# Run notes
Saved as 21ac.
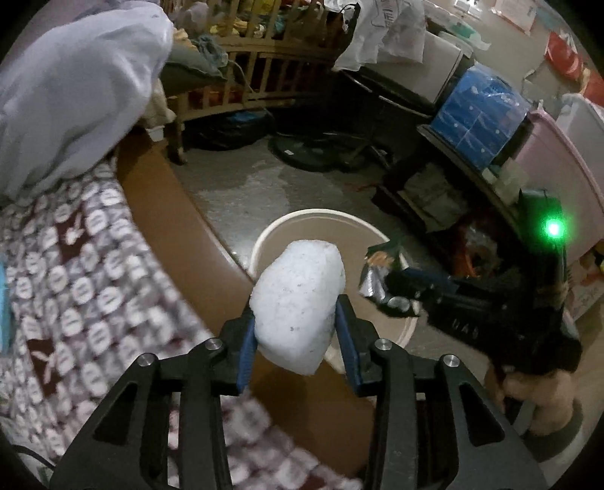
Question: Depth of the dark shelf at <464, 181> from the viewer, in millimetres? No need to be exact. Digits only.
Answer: 718

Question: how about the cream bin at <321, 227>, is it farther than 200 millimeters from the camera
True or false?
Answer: true

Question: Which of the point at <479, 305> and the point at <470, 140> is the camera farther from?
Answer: point at <470, 140>

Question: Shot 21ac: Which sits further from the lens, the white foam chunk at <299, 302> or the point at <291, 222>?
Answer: point at <291, 222>

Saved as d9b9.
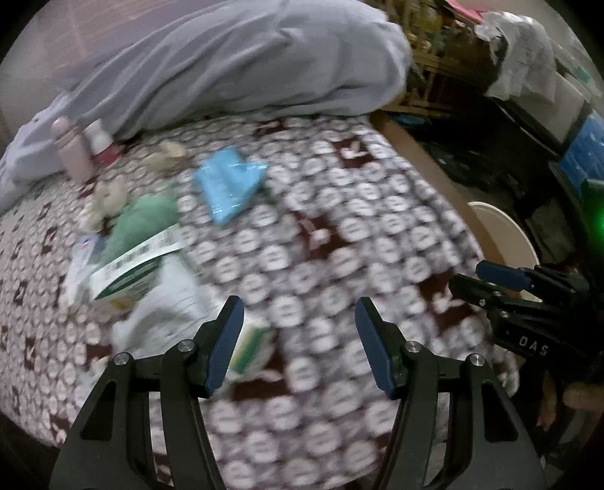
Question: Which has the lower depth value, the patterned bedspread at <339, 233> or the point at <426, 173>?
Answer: patterned bedspread at <339, 233>

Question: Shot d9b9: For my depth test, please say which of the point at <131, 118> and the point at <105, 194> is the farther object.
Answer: point at <131, 118>

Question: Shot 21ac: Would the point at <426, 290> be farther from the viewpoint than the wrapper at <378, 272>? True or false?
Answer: false

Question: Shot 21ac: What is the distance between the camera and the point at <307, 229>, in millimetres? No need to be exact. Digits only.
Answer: 404

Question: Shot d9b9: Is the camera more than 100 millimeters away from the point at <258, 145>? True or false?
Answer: true

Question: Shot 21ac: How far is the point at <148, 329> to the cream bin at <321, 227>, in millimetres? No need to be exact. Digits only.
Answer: 326

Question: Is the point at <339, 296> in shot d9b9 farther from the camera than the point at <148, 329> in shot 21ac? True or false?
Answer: true

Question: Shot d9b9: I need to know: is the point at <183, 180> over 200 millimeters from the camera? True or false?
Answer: true

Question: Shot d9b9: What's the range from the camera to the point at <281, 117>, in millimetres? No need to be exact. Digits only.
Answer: 345

